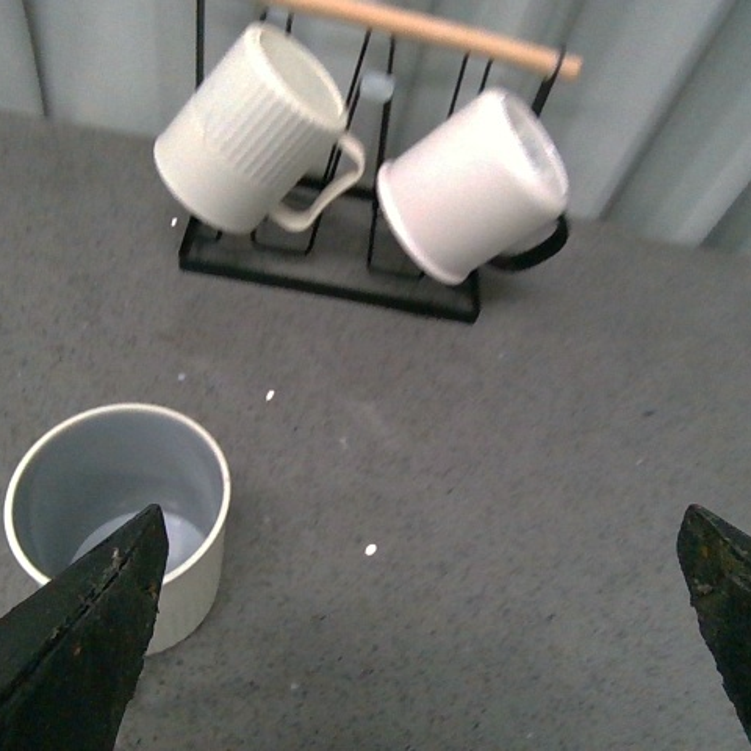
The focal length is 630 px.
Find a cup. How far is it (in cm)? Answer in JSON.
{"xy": [268, 113], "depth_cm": 33.5}
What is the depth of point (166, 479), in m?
0.305
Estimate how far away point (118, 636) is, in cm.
8.2
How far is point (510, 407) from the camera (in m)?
0.430
